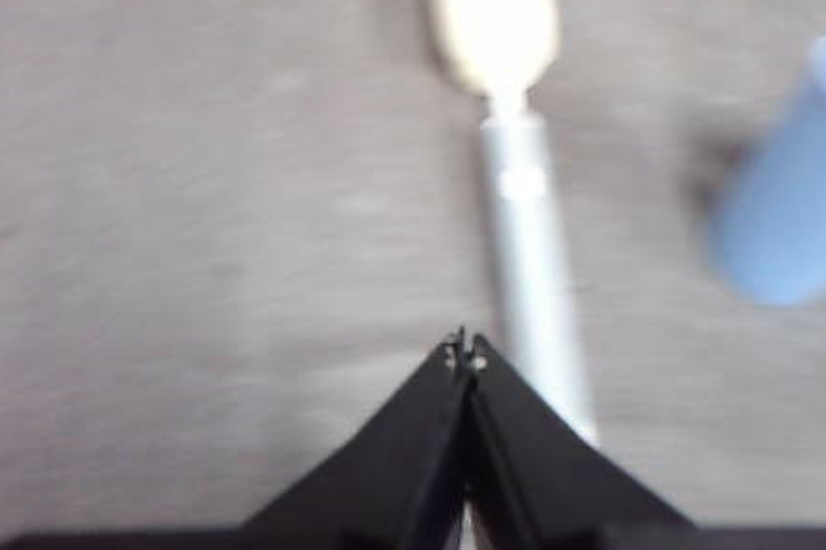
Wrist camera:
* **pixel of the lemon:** no lemon in view
* **brush handle in view:** yes
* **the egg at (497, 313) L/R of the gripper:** not visible
